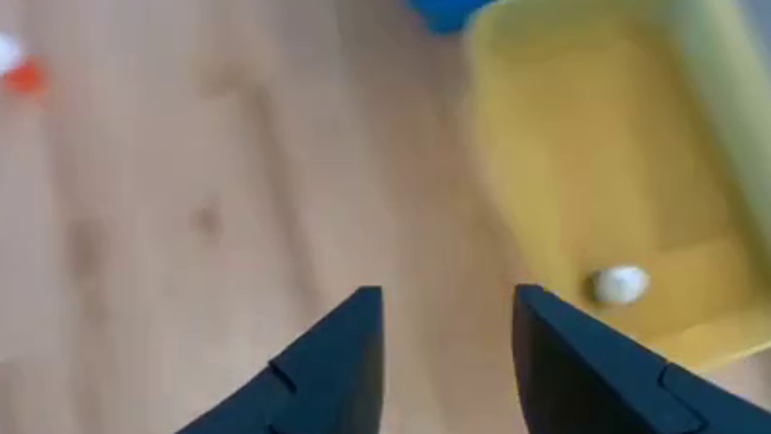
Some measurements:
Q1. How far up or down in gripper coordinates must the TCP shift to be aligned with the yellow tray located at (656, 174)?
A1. The gripper should go 4.5 centimeters down.

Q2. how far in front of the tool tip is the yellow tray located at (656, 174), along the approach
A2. About 23.5 centimeters along the axis.

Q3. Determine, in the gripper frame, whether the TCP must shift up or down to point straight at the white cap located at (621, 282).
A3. The gripper should go down.

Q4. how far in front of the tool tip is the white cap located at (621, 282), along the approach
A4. About 18.5 centimeters along the axis.

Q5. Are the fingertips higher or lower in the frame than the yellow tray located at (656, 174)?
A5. In the frame, the fingertips appear lower than the yellow tray located at (656, 174).

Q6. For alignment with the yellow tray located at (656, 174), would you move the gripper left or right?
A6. I'm going with right.

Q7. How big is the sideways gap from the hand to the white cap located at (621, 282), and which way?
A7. 9.8 centimeters right.

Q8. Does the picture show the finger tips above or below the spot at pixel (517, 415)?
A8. The finger tips appear above the spot at pixel (517, 415) in the picture.

